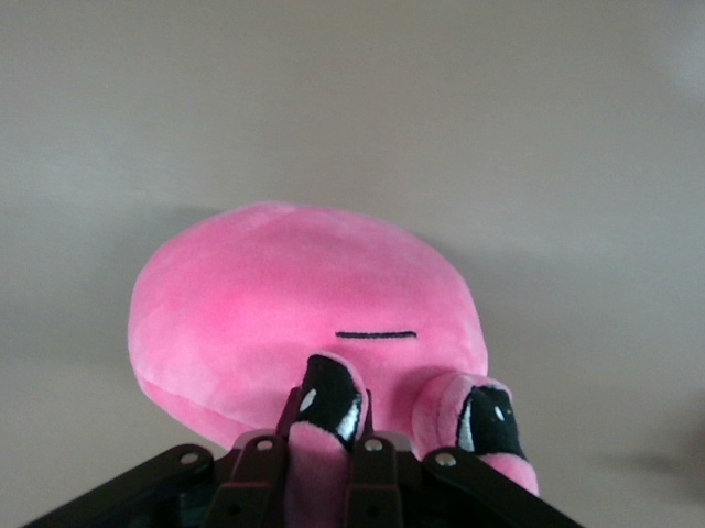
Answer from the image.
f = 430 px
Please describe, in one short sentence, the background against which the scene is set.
The background is a plain, greyish surface with soft shadows.

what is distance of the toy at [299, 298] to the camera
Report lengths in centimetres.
20 centimeters

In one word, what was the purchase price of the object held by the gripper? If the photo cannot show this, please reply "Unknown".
Unknown

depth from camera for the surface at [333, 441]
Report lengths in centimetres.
12 centimeters

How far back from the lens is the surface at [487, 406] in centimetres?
15 centimeters

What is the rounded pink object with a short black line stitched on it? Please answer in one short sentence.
It is a pink plush toy.

